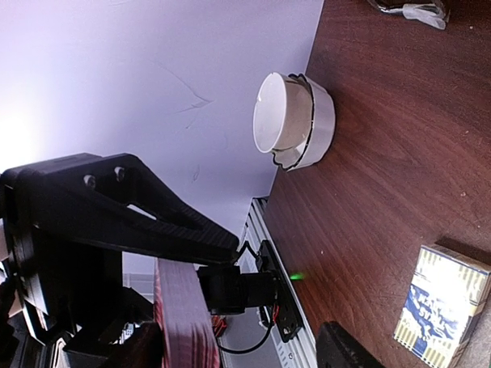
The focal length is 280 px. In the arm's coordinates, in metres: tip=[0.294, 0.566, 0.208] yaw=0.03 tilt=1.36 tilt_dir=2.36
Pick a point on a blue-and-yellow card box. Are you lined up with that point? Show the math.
Blue-and-yellow card box: at (448, 293)
Spot straight below the gripper: (467, 291)
Gap right in the picture ≈ -0.018 m
Gap up in the picture ≈ 0.001 m
Picture right, in the arm's axes = (cos(yaw), sin(yaw)) = (cos(0.03), sin(0.03)) = (1.000, 0.030)
Picture up, in the arm's axes = (-sin(yaw), cos(yaw)) = (-0.030, 1.000)
Move = gap right × picture right + gap up × picture up = -0.018 × (1.000, 0.030) + 0.001 × (-0.030, 1.000) = (-0.018, 0.000) m
Goal = tip + move = (0.294, 0.566) + (-0.018, 0.000) = (0.276, 0.566) m
Length of the move = √((-0.018)² + 0.000²) = 0.018 m
Lined up (within 0.02 m)? 0.018 < 0.02, so yes
